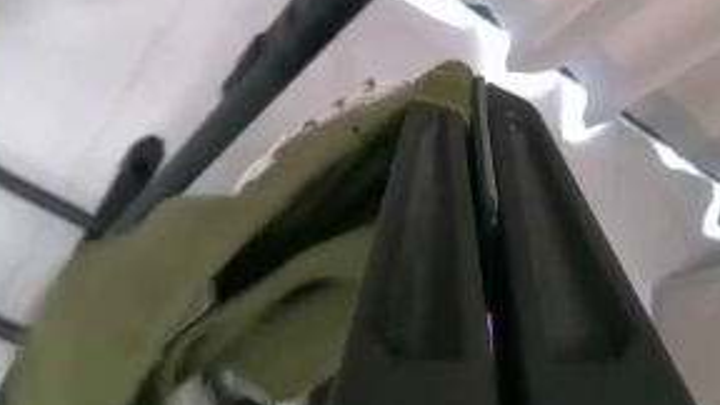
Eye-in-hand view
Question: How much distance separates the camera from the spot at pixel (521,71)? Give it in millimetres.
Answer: About 1400mm from the camera.

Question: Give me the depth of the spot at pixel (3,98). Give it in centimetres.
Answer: Depth: 93cm.

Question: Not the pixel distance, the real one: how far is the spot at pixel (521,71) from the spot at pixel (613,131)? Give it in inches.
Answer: About 9in apart.

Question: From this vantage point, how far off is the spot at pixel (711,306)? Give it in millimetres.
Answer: It's roughly 1345mm from the lens.

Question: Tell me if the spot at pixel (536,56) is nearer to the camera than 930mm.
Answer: No.

